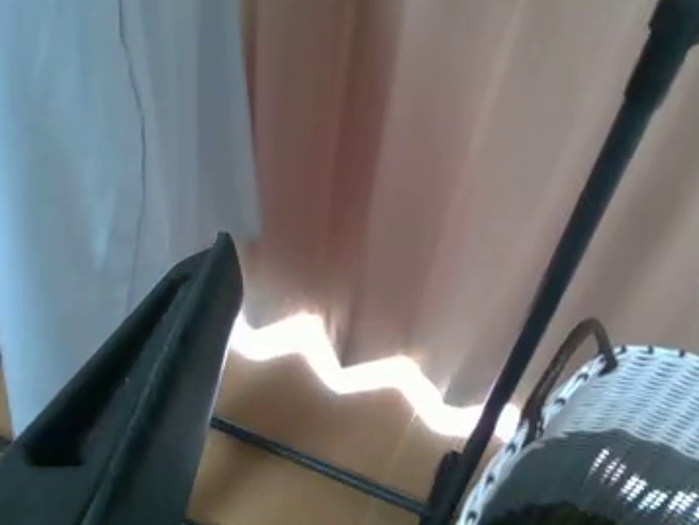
[request] Work out how far the spot at pixel <249, 410> is from the camera's viewpoint. Roughly is fine. Tell me briefly.
[reply] Depth: 1036 millimetres.
[request] What's the distance to the spot at pixel <598, 459> from the camera position? Roughly is fine. Tell me briefly.
[reply] Somewhere near 758 millimetres.
[request] In the actual world, the spot at pixel <598, 459> is how far from the spot at pixel <249, 410>? Roughly is fine. Tell me briefly.
[reply] Approximately 548 millimetres.
